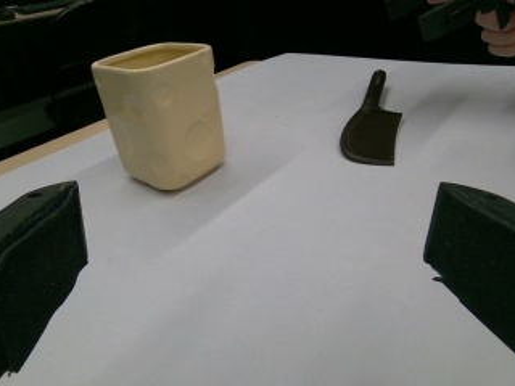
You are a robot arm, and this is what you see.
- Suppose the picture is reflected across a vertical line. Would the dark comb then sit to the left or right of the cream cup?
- left
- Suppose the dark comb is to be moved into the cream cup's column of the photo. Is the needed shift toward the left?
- yes
